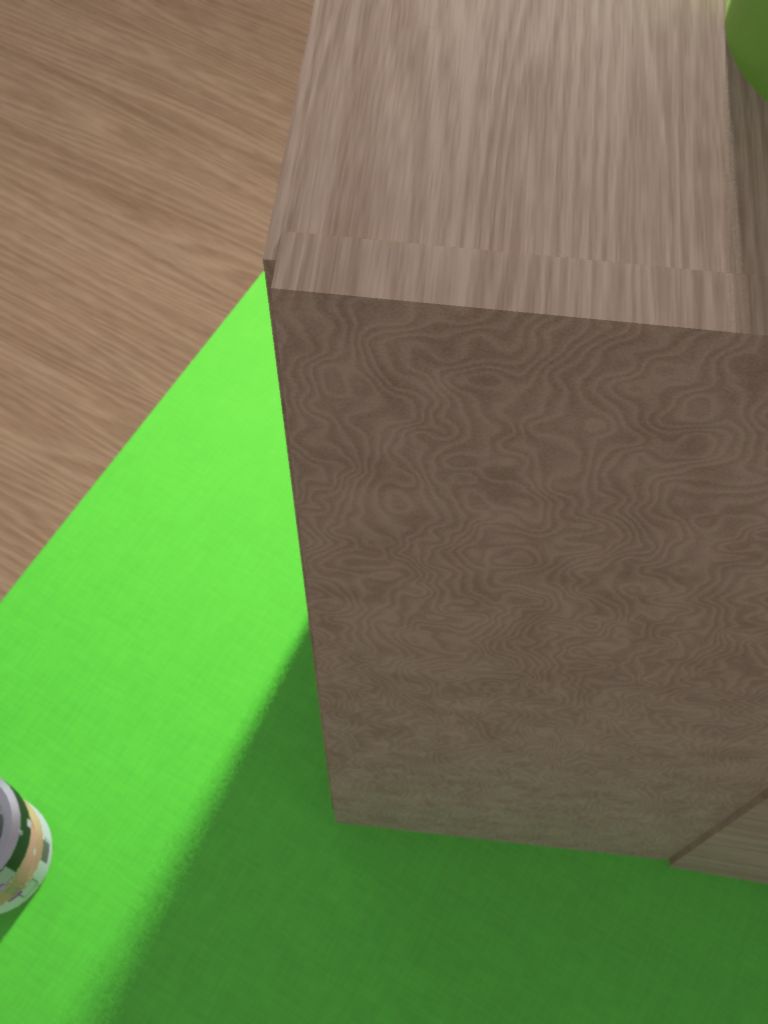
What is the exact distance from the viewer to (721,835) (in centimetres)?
70.9

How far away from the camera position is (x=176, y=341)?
1.833m

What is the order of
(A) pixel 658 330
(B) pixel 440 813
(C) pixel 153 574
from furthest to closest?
(C) pixel 153 574 → (B) pixel 440 813 → (A) pixel 658 330

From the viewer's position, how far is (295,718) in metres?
0.868

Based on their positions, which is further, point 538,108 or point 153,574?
point 153,574

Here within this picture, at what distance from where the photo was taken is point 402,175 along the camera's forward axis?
28.5 cm

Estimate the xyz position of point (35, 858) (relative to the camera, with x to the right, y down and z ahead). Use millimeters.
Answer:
(-247, 246, 785)

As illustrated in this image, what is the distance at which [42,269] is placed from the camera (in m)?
1.897

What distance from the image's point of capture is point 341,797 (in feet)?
2.473

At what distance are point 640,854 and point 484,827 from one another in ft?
0.404

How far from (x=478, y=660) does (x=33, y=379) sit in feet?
4.834

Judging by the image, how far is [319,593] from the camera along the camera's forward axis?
1.428ft

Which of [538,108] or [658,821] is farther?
[658,821]

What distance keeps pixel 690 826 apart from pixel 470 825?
0.156 m

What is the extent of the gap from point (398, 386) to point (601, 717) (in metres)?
0.291

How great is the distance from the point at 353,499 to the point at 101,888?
0.563 meters

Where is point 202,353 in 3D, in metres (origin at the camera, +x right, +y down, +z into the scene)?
(-0.168, -0.147, 1.024)

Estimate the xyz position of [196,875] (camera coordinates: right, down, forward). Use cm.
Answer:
(-13.8, 26.7, 81.3)

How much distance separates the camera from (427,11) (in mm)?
313

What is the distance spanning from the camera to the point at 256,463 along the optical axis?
3.188 ft

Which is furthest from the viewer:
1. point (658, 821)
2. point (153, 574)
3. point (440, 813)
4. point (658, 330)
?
point (153, 574)

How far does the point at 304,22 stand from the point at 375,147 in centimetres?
209.4

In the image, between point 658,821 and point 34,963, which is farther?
point 34,963
